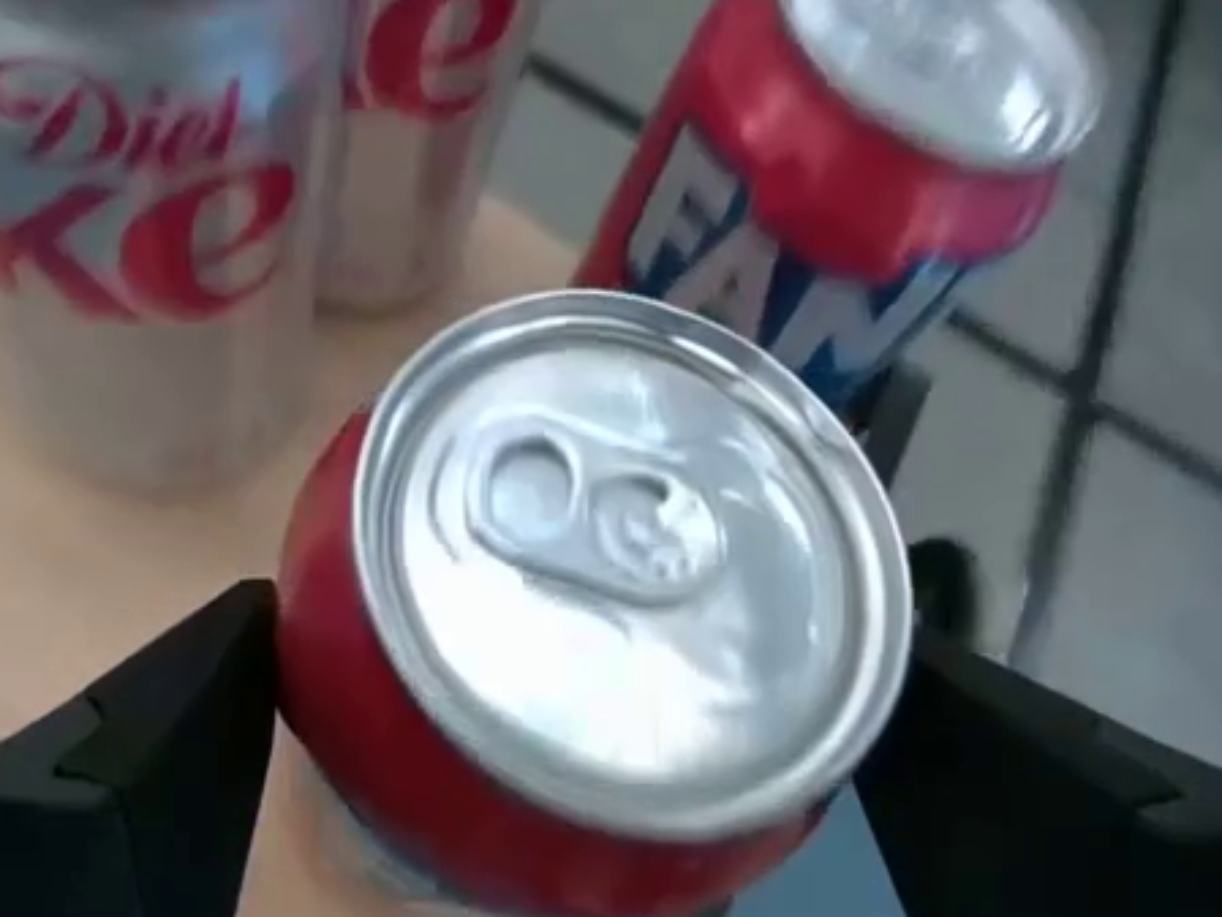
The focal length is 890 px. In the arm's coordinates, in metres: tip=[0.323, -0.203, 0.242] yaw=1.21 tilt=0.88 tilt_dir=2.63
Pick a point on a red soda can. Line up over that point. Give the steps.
Red soda can: pixel (594, 648)
Going straight down, the gripper lands at: (575, 646)
Offset right in the image ≈ -0.007 m, after correcting for the viewing angle (in raw pixels, the point is right of the landing spot)
Offset up in the image ≈ -0.011 m
Image right, in the arm's axes = (cos(yaw), sin(yaw)) = (cos(1.21), sin(1.21)) = (0.353, 0.936)
Image up, in the arm's axes = (-sin(yaw), cos(yaw)) = (-0.936, 0.353)
Move = offset right × image right + offset up × image up = -0.007 × (0.353, 0.936) + (-0.011) × (-0.936, 0.353) = (0.008, -0.010) m
New position = tip + move = (0.323, -0.203) + (0.008, -0.010) = (0.331, -0.213) m
Distance to move = √(0.008² + (-0.010)²) = 0.013 m
Lined up to begin with (within 0.02 m)? 0.013 < 0.02, so yes
